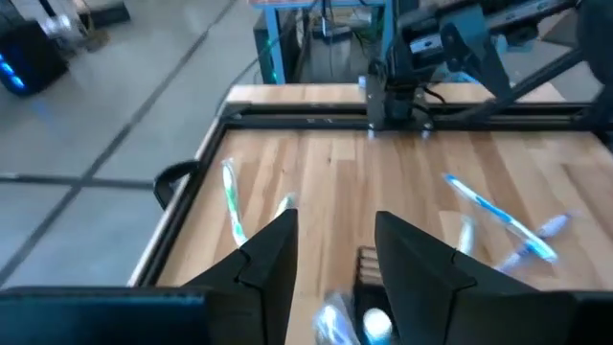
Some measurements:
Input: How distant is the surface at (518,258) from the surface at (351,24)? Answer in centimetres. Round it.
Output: 266 cm
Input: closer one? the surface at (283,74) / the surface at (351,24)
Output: the surface at (283,74)
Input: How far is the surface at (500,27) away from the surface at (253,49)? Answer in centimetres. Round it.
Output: 315 cm
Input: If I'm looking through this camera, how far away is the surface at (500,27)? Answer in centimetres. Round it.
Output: 25 cm
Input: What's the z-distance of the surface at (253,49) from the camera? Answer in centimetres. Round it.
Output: 309 cm
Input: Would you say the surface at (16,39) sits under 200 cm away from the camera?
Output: no
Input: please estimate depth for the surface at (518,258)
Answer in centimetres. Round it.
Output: 42 cm
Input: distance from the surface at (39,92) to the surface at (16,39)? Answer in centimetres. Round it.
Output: 44 cm
